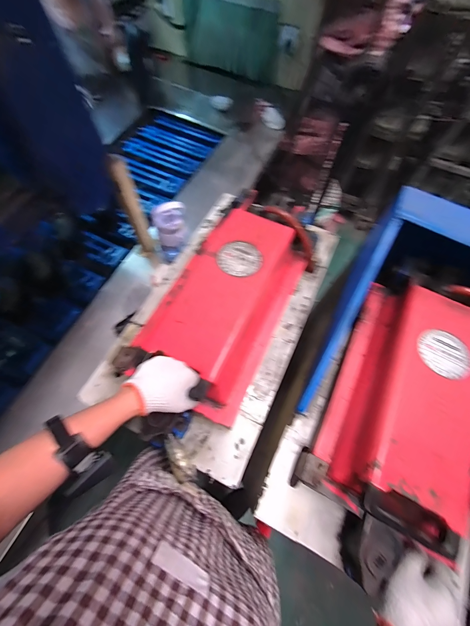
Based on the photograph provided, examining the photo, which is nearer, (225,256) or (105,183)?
(225,256)

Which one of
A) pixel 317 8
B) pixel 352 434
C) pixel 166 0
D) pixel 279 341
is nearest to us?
pixel 352 434

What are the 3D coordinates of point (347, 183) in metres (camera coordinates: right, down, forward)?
(0.791, -0.906, 1.803)

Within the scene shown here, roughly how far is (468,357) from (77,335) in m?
0.99

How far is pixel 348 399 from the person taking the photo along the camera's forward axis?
1.807 feet

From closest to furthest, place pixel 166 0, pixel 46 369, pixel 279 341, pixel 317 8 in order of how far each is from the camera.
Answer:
1. pixel 279 341
2. pixel 46 369
3. pixel 317 8
4. pixel 166 0

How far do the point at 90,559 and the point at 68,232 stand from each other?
1019 millimetres

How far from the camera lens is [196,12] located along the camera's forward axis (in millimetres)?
1382

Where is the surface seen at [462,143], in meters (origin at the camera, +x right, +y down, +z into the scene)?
(1.231, -0.917, 1.391)

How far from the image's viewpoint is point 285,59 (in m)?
1.31

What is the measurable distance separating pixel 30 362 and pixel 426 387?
1032mm

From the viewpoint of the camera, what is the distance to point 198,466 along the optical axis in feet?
1.75

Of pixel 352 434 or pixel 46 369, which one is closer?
pixel 352 434

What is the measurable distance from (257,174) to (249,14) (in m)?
0.92

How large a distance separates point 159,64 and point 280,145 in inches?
36.55

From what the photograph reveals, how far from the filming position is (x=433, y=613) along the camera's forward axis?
376mm

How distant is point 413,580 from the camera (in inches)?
15.54

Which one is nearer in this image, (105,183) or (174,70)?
(105,183)

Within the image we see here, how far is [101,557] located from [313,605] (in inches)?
56.32

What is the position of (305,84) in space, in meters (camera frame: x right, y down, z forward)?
(0.335, -1.081, 1.216)

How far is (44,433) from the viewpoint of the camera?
1.141 ft

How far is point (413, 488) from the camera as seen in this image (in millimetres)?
423

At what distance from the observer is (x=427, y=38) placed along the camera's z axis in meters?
1.20
